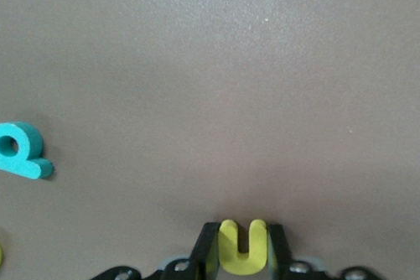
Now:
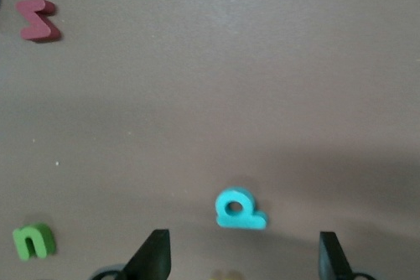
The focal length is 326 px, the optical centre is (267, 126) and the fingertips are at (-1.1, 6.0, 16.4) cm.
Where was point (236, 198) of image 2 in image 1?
[14, 134]
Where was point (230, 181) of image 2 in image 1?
[19, 115]
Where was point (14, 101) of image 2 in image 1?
out of view
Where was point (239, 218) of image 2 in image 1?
[10, 160]
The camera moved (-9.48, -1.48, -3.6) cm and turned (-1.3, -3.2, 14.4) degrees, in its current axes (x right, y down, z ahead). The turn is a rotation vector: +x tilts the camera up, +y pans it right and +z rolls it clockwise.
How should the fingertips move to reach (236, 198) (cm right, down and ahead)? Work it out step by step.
In image 1: (14, 134)
Lens distortion: small
With the camera's turn undone = (14, 134) rotated by (1.3, 3.2, -14.4) degrees = (51, 184)
Parallax in x = 51 - 236 = -185 px
Pixels from centre = 51 - 267 = -216 px
Depth = (focal length * move right - pixels from centre * move ahead) / parallax = (326 * (-9.48) - (-216) * (-3.6)) / (-185) = (-3090.48 - 777.6) / (-185) = -3868.08 / (-185) = 20.9 cm
Right of the camera = (x - centre x) * depth / focal length = (236 - 267) * 20.9 / 326 = -2.0 cm
Down from the camera = (y - centre y) * depth / focal length = (198 - 126) * 20.9 / 326 = 4.6 cm
Offset = (right, down, depth) - fingertips = (-2.0, 4.6, 20.9) - (-1.1, 6.0, 16.4) = (-0.9, -1.4, 4.5) cm
Between the fingers? no
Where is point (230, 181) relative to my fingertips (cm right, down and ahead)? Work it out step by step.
In image 1: (19, 115)
Lens distortion: small
With the camera's turn undone = (19, 115) rotated by (1.3, 3.2, -14.4) degrees = (51, 166)
Parallax in x = 51 - 230 = -179 px
Pixels from centre = 51 - 267 = -216 px
Depth = (focal length * move right - pixels from centre * move ahead) / parallax = (326 * (-9.48) - (-216) * (-3.6)) / (-179) = (-3090.48 - 777.6) / (-179) = -3868.08 / (-179) = 21.6 cm
Right of the camera = (x - centre x) * depth / focal length = (230 - 267) * 21.6 / 326 = -2.5 cm
Down from the camera = (y - centre y) * depth / focal length = (181 - 126) * 21.6 / 326 = 3.6 cm
Offset = (right, down, depth) - fingertips = (-2.5, 3.6, 21.6) - (-1.1, 6.0, 16.4) = (-1.4, -2.4, 5.2) cm
Between the fingers? no
